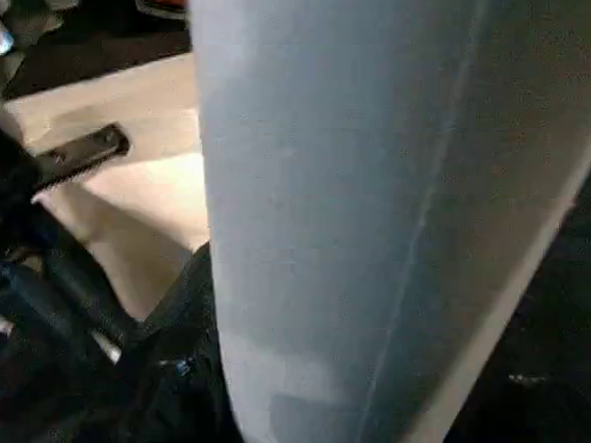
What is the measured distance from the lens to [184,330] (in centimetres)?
6.7

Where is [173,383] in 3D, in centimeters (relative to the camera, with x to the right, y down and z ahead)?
(-1.8, 2.3, 5.9)

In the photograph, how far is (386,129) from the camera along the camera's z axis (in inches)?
1.67

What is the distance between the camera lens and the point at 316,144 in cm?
4.5

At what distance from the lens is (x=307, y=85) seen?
4.3 cm

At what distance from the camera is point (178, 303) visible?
0.239ft

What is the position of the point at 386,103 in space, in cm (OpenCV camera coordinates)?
(0.9, -1.2, 4.2)

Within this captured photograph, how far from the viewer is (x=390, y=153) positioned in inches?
1.71

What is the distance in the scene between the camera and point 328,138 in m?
0.044

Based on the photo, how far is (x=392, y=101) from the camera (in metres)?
0.041

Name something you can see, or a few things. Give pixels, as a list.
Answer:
- leg (375,208)
